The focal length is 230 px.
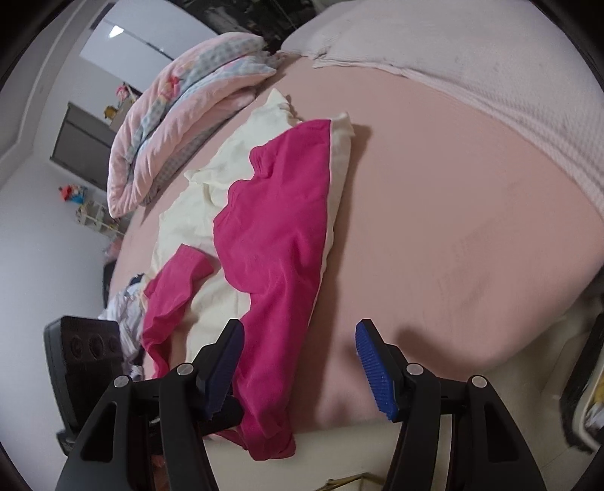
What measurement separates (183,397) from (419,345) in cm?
13.2

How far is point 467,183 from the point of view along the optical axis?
0.453 ft

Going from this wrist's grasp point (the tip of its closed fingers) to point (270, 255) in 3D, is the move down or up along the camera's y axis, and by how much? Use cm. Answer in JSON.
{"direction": "up", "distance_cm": 4.2}

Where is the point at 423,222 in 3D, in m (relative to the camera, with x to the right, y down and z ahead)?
(0.090, -0.030, 0.155)

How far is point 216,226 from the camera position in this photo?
0.310 m

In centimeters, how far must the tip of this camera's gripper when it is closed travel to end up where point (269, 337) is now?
4.5

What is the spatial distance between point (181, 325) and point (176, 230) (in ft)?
0.905

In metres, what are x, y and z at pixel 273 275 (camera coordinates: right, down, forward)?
(-0.021, 0.010, 0.172)

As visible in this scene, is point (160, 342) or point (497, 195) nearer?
point (497, 195)

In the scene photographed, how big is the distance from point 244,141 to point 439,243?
426mm

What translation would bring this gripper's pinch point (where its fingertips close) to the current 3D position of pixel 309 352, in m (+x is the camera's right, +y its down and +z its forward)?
(0.004, 0.034, 0.044)

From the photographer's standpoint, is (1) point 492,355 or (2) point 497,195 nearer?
(1) point 492,355

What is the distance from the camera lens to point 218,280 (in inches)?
10.22

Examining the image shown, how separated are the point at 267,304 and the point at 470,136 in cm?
22.5

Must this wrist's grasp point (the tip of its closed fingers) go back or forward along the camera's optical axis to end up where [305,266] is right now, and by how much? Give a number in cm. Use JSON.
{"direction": "forward", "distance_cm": 3.9}

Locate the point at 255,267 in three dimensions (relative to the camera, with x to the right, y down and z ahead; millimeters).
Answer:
(-41, 4, 201)

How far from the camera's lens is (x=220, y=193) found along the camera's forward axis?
37.9cm

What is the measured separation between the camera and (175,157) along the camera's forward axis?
759 millimetres

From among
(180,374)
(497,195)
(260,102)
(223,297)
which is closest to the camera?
(180,374)

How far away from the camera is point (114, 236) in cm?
202.5

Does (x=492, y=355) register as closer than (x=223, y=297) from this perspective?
Yes

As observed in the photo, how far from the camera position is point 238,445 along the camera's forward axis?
183 mm

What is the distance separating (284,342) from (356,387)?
0.198ft

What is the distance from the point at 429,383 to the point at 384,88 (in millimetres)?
341

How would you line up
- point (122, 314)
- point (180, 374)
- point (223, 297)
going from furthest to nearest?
point (122, 314) > point (223, 297) > point (180, 374)

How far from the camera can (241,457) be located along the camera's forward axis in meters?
0.176

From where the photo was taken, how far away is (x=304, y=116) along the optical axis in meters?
0.336
